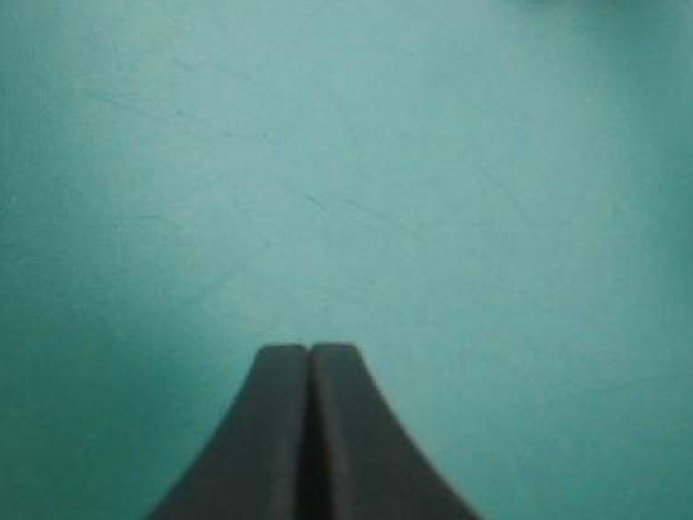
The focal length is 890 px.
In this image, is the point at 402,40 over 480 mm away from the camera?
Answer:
no
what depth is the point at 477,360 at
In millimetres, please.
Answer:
Approximately 355 mm.
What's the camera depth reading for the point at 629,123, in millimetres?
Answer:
The depth is 374 mm.
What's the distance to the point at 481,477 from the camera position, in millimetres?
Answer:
Estimated at 353 mm.
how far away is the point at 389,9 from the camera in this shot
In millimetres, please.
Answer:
That's 355 mm.
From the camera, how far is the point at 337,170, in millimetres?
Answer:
348 mm or so.
